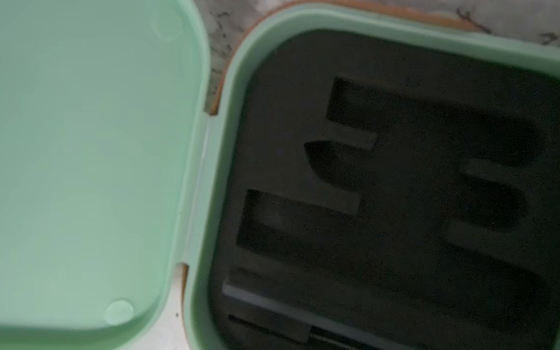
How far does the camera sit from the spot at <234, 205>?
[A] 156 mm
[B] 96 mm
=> B
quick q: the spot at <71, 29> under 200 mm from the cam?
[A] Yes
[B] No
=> A
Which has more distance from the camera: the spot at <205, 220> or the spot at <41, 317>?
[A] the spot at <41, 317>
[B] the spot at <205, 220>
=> A
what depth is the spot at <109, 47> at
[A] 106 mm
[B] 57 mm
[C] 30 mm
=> A
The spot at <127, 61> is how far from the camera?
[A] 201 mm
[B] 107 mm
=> B
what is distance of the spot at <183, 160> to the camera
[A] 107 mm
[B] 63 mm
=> A
